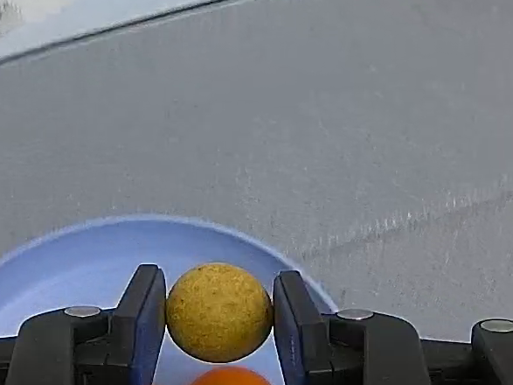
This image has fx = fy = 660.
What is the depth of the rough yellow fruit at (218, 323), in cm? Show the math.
Physical size ≈ 2.1 cm
Edges: (218, 262), (218, 363)
Apparent size = 363 - 262 = 101 px
Distance from the camera = focal length * physical size / apparent size = 660 * 2.1 / 101 = 13.7 cm
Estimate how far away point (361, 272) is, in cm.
28.1
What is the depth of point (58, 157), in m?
0.360
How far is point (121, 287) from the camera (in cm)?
28.8
